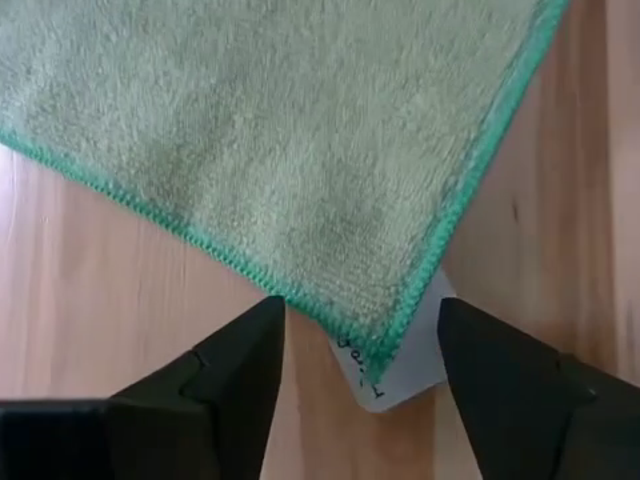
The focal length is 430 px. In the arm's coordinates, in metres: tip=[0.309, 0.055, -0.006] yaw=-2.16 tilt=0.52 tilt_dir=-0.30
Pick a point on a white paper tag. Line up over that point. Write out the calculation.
White paper tag: pixel (415, 372)
Spot straight below the gripper: (373, 319)
Error right in the image ≈ 0.011 m
Error up in the image ≈ -0.014 m
Image right, in the arm's axes = (cos(yaw), sin(yaw)) = (cos(-2.16), sin(-2.16)) = (-0.556, -0.831)
Image up, in the arm's axes = (-sin(yaw), cos(yaw)) = (0.831, -0.556)
Move = error right * image right + error up * image up = 0.011 * (-0.556, -0.831) + (-0.014) * (0.831, -0.556) = (-0.018, -0.001) m
Target = tip + move = (0.309, 0.055) + (-0.018, -0.001) = (0.291, 0.054) m
Length of the move = sqrt((-0.018)^2 + (-0.001)^2) = 0.018 m
Lined up before the move (within 0.02 m)? 0.018 < 0.02, so yes
